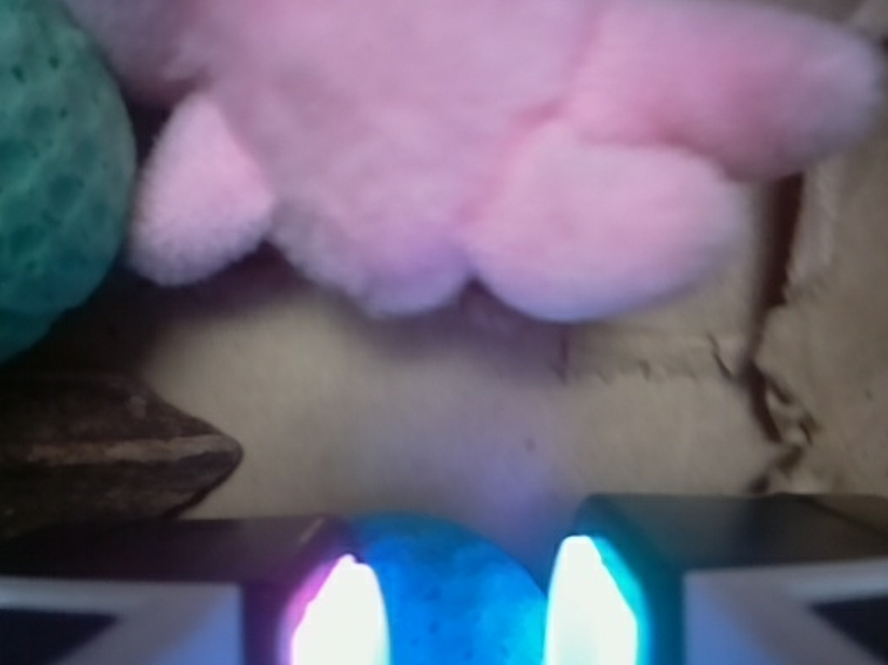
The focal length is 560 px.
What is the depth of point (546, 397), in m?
0.068
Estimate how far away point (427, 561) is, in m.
0.069
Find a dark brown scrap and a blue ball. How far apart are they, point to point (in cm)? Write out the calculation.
Dark brown scrap: at (36, 451), depth ≈ 5.8 cm
Blue ball: at (466, 611), depth ≈ 6.8 cm
Gap across the image ≈ 5.2 cm
Depth gap = 6.8 - 5.8 = 1.0 cm
Distance = sqrt(gap across the image^2 + depth gap^2) = sqrt(5.2^2 + 1.0^2) = 5.3 cm
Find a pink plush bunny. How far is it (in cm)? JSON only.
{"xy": [542, 137], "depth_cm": 4.4}
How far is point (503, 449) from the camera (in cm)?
6.7
